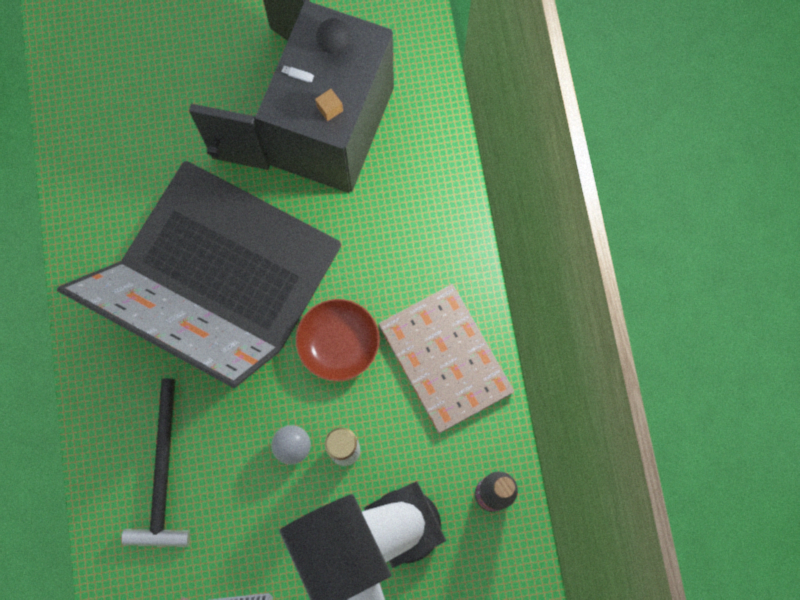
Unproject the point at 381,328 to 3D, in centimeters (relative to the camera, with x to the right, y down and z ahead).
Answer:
(-3.3, 5.0, 184.7)

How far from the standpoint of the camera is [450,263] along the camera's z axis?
1.894 meters

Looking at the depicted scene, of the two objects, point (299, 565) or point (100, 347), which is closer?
point (299, 565)

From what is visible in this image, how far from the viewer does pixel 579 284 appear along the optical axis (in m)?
1.810

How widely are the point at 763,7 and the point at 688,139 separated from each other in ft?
1.490

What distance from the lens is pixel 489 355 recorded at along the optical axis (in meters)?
1.835

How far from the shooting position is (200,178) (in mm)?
1919

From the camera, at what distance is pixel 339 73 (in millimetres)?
1737

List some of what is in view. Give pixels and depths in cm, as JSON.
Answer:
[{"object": "book", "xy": [446, 358], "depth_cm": 183.4}, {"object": "plug", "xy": [297, 74], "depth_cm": 172.9}]

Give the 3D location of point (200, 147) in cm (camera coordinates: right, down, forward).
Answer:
(-37.2, -28.5, 194.5)

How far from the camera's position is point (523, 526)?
1787mm

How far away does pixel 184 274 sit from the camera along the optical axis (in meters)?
1.876

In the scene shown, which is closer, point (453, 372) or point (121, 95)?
point (453, 372)

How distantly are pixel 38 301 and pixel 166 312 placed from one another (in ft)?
3.524

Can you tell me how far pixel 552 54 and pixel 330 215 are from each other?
1.616ft

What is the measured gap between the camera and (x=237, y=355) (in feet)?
5.727

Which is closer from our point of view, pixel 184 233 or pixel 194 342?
pixel 194 342

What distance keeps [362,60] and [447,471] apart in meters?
0.716
